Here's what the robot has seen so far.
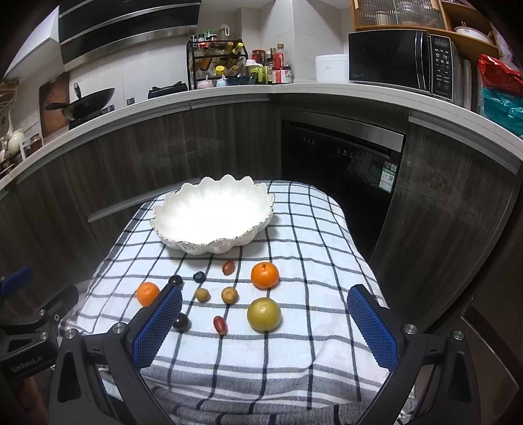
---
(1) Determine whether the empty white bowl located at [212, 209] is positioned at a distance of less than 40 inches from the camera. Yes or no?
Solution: yes
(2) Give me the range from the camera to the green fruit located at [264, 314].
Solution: approx. 9.3 inches
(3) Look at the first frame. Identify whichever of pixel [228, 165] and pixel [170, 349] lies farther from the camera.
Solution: pixel [228, 165]
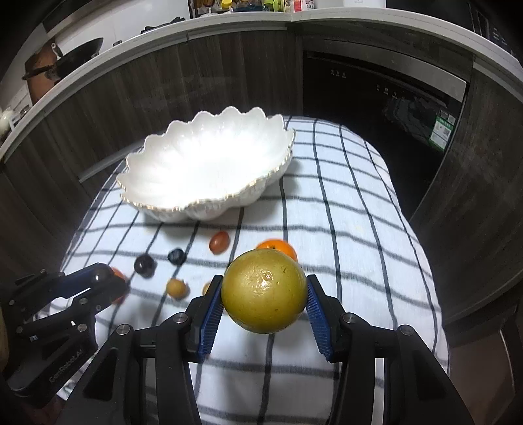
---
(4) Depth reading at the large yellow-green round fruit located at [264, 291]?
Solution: approx. 3.3 inches
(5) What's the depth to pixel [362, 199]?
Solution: approx. 10.3 inches
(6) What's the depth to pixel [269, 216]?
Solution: approx. 10.3 inches
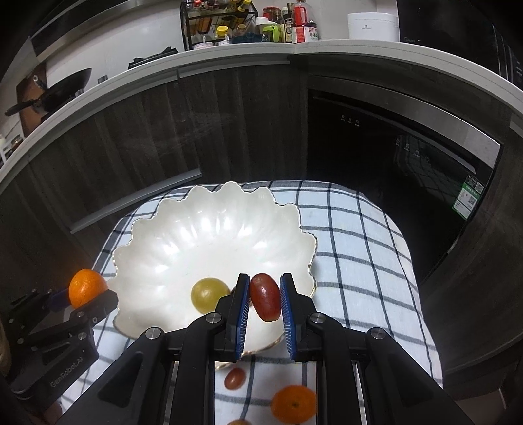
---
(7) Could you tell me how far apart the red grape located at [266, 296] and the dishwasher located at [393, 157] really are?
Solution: approx. 18.1 inches
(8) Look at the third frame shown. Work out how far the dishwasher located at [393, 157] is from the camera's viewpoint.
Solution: approx. 15.4 inches
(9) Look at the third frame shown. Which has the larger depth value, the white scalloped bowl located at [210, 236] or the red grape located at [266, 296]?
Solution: the white scalloped bowl
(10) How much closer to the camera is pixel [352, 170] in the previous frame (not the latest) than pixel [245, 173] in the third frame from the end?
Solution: 25.8 inches
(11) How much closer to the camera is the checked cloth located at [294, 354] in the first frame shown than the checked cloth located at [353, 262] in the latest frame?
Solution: 2.2 inches
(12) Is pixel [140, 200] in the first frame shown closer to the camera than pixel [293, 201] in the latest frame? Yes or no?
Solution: no
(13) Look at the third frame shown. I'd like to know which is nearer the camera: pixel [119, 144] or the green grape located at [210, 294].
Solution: the green grape located at [210, 294]
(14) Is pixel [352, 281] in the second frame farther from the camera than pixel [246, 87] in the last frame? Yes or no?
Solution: no
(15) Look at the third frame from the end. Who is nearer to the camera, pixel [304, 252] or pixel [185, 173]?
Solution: pixel [304, 252]
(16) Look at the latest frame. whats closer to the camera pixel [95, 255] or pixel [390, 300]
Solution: pixel [390, 300]
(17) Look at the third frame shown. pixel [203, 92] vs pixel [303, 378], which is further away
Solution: pixel [203, 92]
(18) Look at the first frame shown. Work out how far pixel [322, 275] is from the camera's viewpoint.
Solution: approx. 12.8 inches
